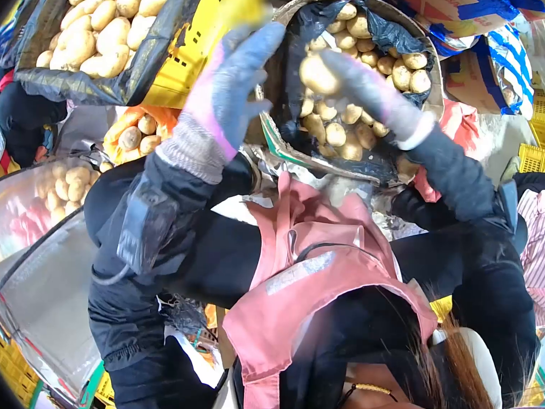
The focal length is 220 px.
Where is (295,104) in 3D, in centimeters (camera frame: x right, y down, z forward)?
(5.4, -24.9, 50.5)

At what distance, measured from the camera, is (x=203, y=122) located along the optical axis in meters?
0.152

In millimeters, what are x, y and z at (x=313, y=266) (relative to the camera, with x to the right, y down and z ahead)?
(54, 84, 284)

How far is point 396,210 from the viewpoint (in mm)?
637

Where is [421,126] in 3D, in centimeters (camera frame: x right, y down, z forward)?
(19.5, -10.3, 22.7)

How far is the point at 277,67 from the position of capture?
1.686 feet

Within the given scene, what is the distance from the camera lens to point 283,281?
0.280 meters

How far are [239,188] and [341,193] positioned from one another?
1.180 feet

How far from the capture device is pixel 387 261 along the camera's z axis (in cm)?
41.0

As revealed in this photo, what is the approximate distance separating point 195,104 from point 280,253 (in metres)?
0.314

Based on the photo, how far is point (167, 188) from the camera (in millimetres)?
164

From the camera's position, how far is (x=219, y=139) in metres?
0.165

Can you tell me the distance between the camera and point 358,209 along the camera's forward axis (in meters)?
0.595

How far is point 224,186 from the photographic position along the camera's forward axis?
0.478m

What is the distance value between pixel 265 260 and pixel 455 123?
22.63 inches
